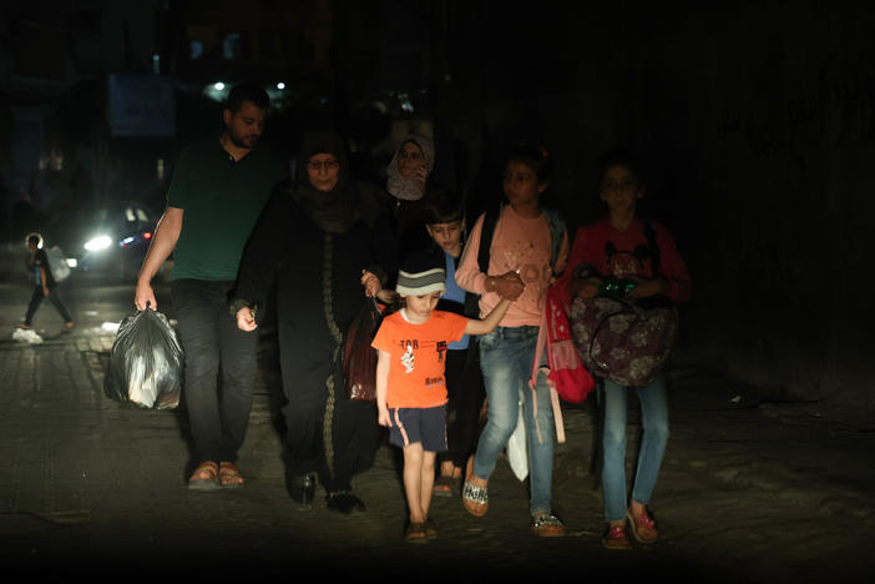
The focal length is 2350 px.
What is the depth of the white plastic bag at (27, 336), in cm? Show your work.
Edges: (12, 335), (42, 338)
True span ≈ 38.0 cm
Apparent span = √((42 - 12)² + (338 - 335)²) = 30 px
Depth = focal length × true span / apparent span = 2350 × 38.0 / 30 = 2976.7 cm
